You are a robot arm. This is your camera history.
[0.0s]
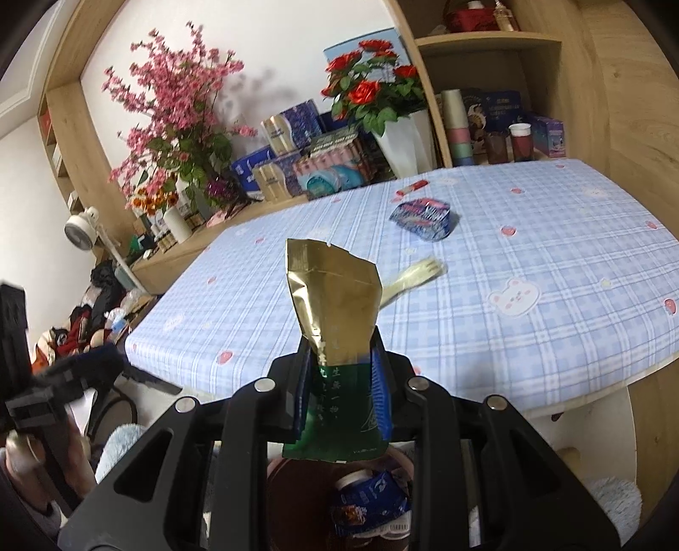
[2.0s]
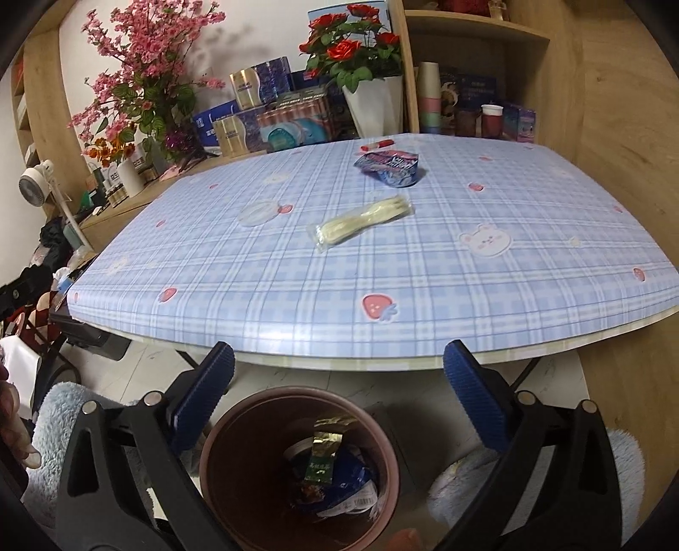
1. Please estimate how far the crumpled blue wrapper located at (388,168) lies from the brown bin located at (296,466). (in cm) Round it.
About 56 centimeters.
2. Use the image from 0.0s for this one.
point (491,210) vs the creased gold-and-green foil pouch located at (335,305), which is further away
Point (491,210).
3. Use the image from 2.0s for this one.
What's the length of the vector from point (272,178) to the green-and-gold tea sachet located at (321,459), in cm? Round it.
About 56 centimeters.
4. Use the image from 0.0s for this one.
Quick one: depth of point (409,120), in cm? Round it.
About 57 centimeters.
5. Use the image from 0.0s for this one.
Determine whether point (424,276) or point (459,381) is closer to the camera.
Point (459,381).
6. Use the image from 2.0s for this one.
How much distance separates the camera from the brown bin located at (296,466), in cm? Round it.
About 39 centimeters.
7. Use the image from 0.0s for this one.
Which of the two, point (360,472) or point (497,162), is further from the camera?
Point (497,162).
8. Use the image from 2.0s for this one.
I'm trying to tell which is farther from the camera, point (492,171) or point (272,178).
Point (272,178).
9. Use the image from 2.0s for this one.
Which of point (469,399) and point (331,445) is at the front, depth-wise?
Point (469,399).
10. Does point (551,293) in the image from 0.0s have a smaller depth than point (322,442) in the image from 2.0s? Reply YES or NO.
YES.
